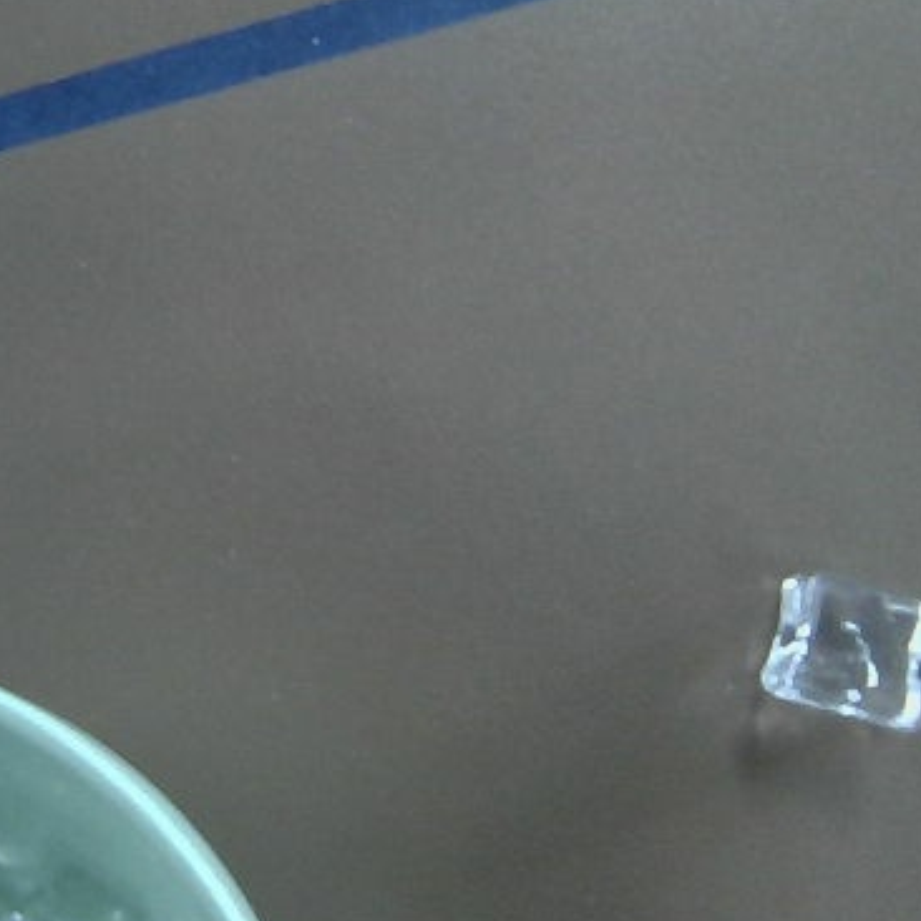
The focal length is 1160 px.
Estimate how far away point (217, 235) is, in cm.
19.6
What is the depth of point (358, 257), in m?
0.192
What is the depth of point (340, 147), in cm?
19.4
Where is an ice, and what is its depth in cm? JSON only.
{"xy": [854, 645], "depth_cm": 17.4}
